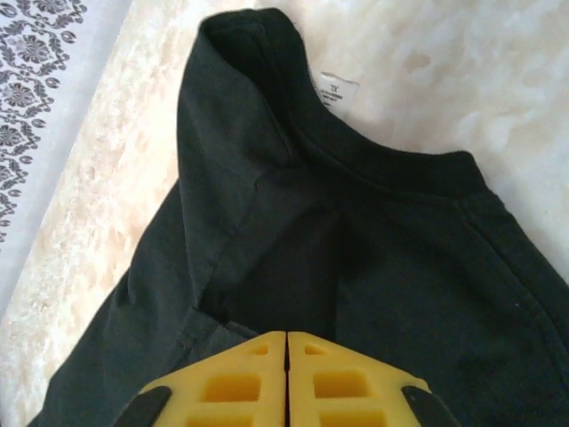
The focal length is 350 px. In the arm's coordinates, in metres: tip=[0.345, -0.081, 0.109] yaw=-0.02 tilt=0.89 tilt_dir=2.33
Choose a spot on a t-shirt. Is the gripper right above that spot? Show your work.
T-shirt: pixel (356, 249)
Spot straight below the gripper: (413, 313)
Offset right in the picture ≈ -0.026 m
Offset up in the picture ≈ 0.029 m
Picture right, in the arm's axes = (cos(yaw), sin(yaw)) = (cos(-0.02), sin(-0.02)) = (1.000, -0.020)
Picture up, in the arm's axes = (-sin(yaw), cos(yaw)) = (0.020, 1.000)
Move = offset right · picture right + offset up · picture up = -0.026 · (1.000, -0.020) + 0.029 · (0.020, 1.000) = (-0.025, 0.030) m
Target = tip + move = (0.345, -0.081) + (-0.025, 0.030) = (0.320, -0.051) m
Length of the move = √((-0.025)² + 0.030²) = 0.039 m
Lined up (within 0.02 m)? 0.039 ≥ 0.02, so no
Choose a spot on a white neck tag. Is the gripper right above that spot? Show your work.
White neck tag: pixel (338, 91)
Spot straight below the gripper: (413, 313)
Offset right in the picture ≈ -0.039 m
Offset up in the picture ≈ 0.124 m
Picture right, in the arm's axes = (cos(yaw), sin(yaw)) = (cos(-0.02), sin(-0.02)) = (1.000, -0.020)
Picture up, in the arm's axes = (-sin(yaw), cos(yaw)) = (0.020, 1.000)
Move = offset right · picture right + offset up · picture up = -0.039 · (1.000, -0.020) + 0.124 · (0.020, 1.000) = (-0.037, 0.125) m
Target = tip + move = (0.345, -0.081) + (-0.037, 0.125) = (0.308, 0.044) m
Length of the move = √((-0.037)² + 0.125²) = 0.130 m
Lined up (within 0.02 m)? 0.130 ≥ 0.02, so no
